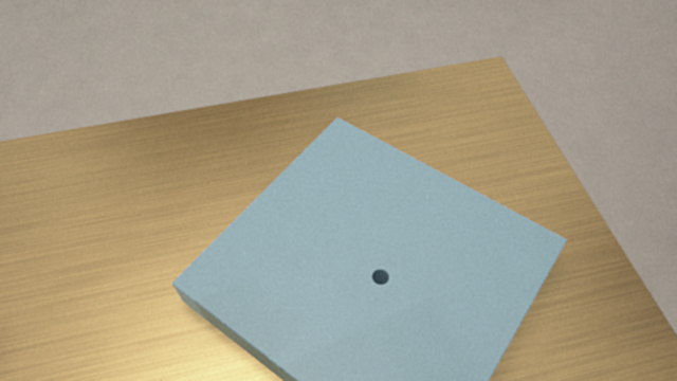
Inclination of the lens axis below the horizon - 54 deg
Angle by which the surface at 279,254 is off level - 0 deg
